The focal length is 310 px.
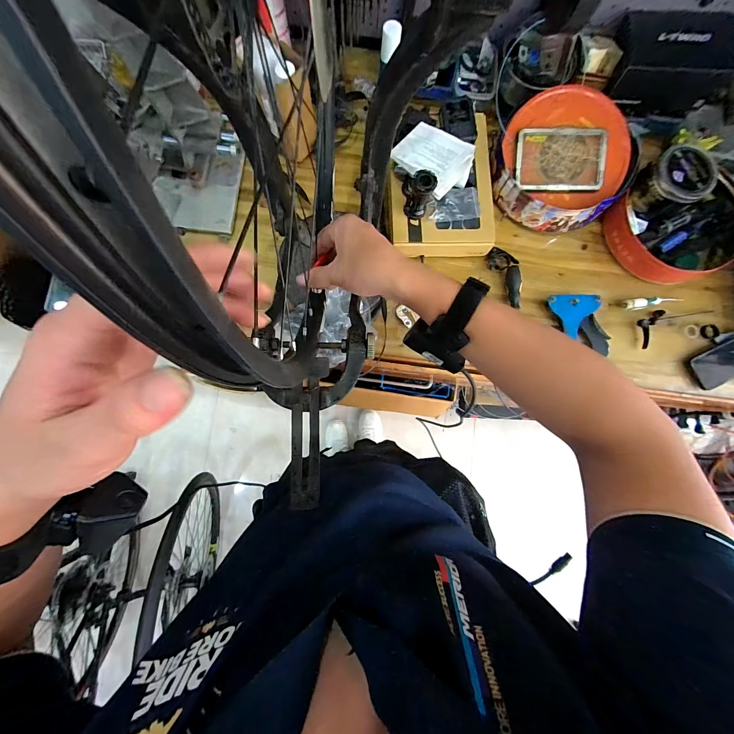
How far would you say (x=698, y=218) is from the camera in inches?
28.47

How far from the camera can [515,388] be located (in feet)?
0.930

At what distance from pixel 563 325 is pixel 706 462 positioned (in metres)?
1.671

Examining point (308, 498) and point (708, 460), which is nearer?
point (308, 498)

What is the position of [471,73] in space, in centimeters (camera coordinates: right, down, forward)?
(25.0, -70.4, 74.5)

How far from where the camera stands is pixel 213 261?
0.655 meters

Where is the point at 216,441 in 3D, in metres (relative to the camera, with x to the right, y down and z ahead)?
(-0.702, 0.346, 1.445)

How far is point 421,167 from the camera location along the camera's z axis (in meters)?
0.623

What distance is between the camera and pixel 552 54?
647 mm

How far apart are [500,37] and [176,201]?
823 mm

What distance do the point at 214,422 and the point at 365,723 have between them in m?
1.473

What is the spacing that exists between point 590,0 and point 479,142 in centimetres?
56.4

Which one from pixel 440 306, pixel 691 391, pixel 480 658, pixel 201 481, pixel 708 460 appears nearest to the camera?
pixel 480 658

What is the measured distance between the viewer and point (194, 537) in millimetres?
1042

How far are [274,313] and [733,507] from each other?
91.74 inches

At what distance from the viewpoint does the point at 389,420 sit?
1429 millimetres

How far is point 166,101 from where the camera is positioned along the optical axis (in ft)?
1.847

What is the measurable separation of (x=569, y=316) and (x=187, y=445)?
1523 mm

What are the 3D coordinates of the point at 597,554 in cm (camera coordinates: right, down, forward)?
(16.6, 13.5, 22.4)

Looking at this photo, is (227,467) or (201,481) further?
(227,467)

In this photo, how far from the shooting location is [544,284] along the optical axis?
0.728 meters

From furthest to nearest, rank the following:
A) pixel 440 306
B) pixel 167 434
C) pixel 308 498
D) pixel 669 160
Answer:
1. pixel 167 434
2. pixel 669 160
3. pixel 308 498
4. pixel 440 306

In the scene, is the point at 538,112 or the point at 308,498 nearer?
the point at 308,498
